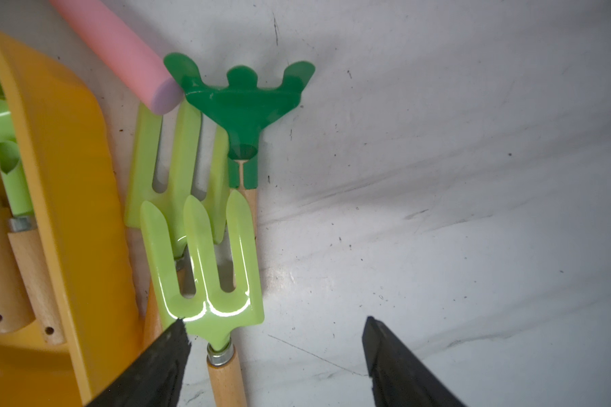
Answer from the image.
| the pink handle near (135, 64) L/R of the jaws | Left |
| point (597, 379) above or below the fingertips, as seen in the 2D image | Below |
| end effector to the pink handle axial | 8.1 centimetres |
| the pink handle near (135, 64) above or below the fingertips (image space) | Above |
